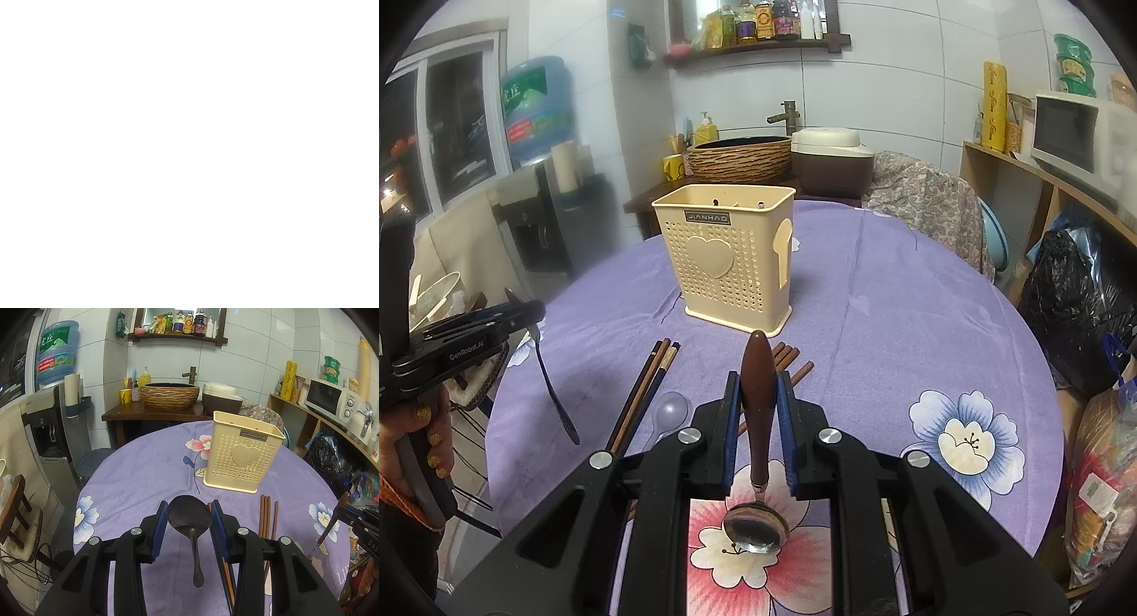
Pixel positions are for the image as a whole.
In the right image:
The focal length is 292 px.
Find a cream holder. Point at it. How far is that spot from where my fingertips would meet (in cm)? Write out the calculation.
Where the fingertips would meet: pixel (761, 387), depth ≈ 12.9 cm
Cream holder: pixel (728, 257), depth ≈ 28.4 cm
Ahead = object depth - fingertip depth = 28.4 - 12.9 = 15.5 cm
Right of the fingertips ≈ -3.1 cm
Down from the fingertips ≈ -8.6 cm
Total distance = √(ahead² + right² + down²) = √(15.5² + (-3.1)² + (-8.6)²) = 18.0 cm
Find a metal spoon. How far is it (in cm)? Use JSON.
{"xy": [758, 526], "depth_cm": 13.9}
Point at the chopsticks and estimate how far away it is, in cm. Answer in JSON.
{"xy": [644, 393], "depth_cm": 27.7}
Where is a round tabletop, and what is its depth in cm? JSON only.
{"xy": [877, 303], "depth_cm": 36.0}
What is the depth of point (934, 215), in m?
0.68
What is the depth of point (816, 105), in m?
0.95
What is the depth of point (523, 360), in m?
0.32
